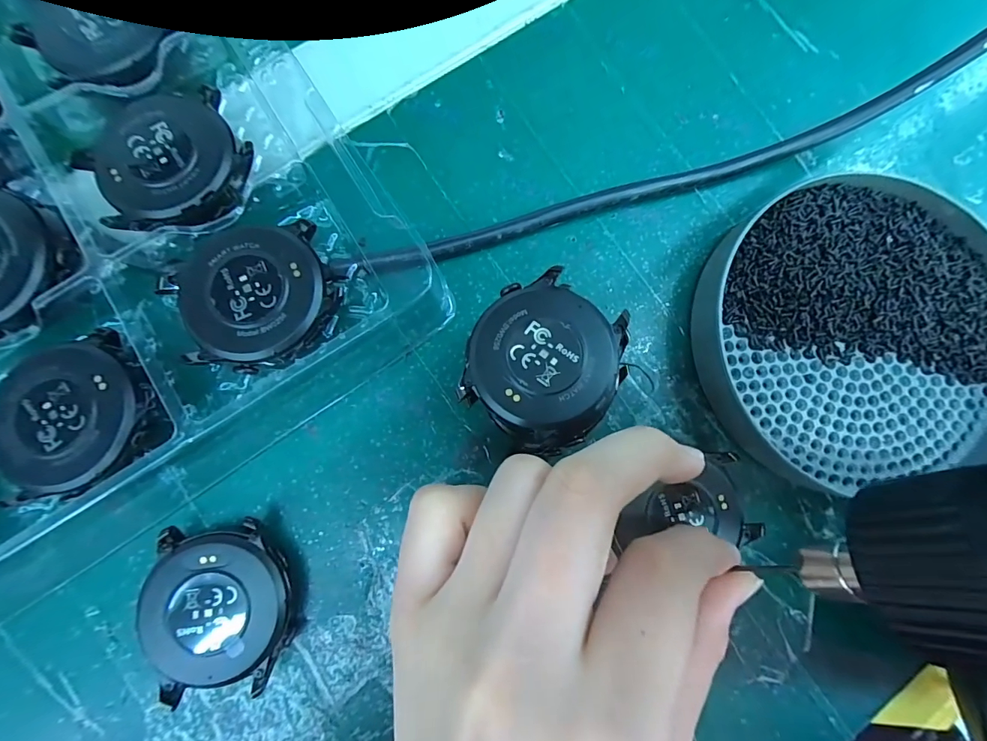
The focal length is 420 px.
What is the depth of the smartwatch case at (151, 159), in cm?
13.9
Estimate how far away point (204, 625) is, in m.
0.125
